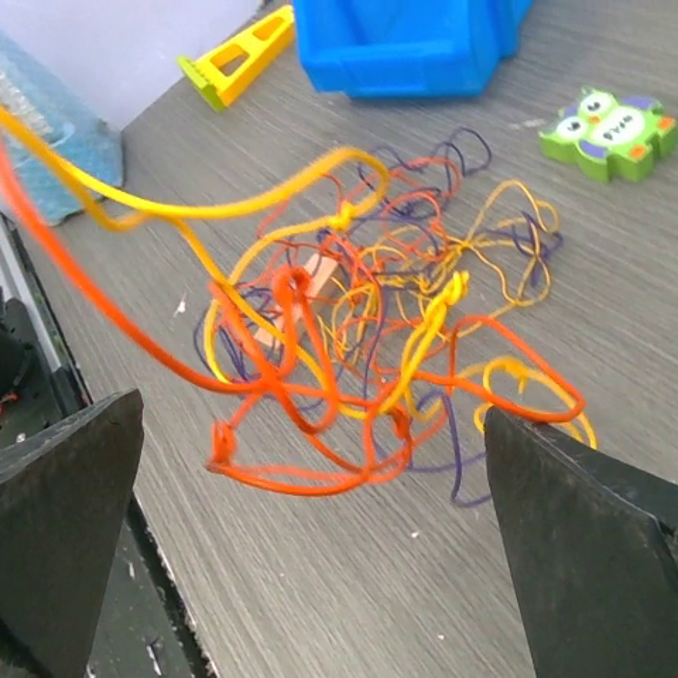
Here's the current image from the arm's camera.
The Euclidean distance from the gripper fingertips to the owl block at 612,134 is 315 mm.
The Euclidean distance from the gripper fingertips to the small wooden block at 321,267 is 283 mm.
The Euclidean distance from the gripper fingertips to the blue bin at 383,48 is 389 mm.
